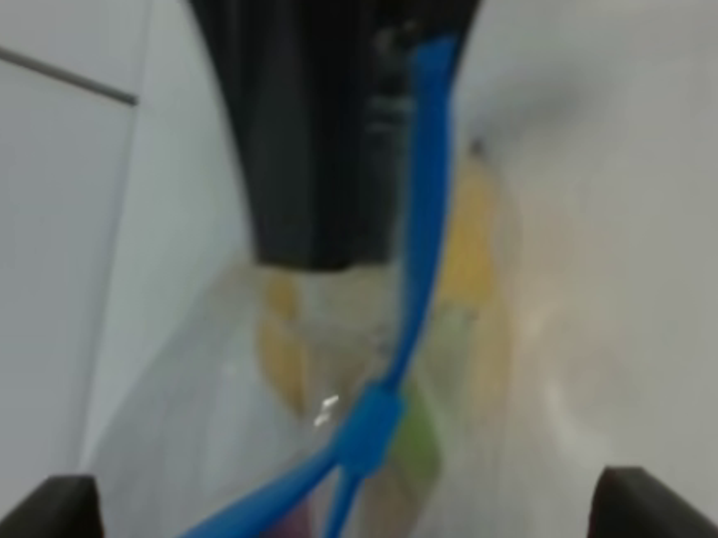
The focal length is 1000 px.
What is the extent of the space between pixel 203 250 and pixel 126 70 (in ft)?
0.506

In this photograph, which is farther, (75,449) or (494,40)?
(75,449)

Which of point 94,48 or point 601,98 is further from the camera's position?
point 94,48

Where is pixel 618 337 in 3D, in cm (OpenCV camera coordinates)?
(7.7, 2.1, 30.4)

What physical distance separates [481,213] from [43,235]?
0.287 metres

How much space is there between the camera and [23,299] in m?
0.526

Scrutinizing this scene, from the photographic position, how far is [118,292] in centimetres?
56.2

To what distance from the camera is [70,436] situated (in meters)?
0.540

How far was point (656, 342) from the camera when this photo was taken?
11.63 inches

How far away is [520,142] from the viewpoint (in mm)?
351

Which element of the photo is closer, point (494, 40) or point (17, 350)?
point (494, 40)

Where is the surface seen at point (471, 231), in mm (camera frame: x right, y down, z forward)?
(38, -13, 346)

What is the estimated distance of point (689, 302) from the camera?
0.954 feet

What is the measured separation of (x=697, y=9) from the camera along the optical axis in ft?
1.011

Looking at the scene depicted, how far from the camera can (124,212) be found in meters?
0.577

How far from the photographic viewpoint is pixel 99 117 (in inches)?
22.44

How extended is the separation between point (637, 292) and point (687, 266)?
0.055ft

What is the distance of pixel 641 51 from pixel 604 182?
0.042 m

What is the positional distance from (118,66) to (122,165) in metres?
0.058

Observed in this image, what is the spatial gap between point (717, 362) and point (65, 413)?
36.8cm

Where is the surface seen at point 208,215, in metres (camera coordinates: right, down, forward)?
(-0.075, -0.027, 0.496)

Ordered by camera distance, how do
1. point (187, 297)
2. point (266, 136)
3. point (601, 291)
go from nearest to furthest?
point (266, 136) → point (601, 291) → point (187, 297)

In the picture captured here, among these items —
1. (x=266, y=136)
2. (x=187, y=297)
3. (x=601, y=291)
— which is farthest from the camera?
(x=187, y=297)
